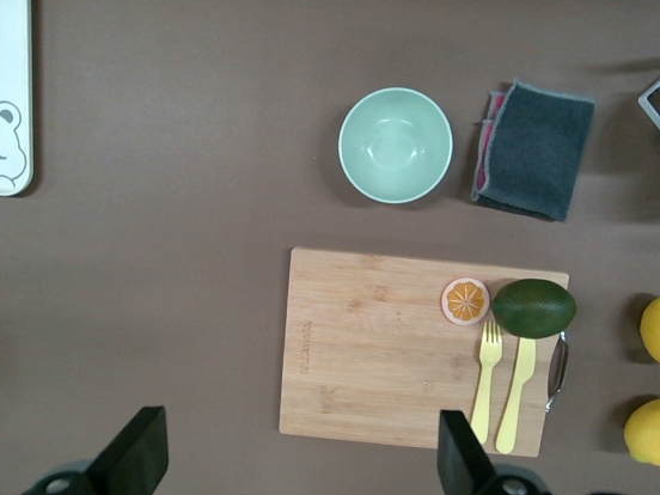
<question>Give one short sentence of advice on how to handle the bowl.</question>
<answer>Grip it gently by the rim and keep it level so it doesn't tip.</answer>
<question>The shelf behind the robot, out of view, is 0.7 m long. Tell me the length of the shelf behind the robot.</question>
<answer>The shelf behind the robot is 0.7 m long.</answer>
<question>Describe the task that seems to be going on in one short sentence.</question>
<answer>The robot seems to be picking up or arranging kitchen items on a tabletop.</answer>
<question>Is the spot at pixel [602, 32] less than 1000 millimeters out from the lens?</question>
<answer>yes</answer>
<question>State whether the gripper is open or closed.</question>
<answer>Open</answer>
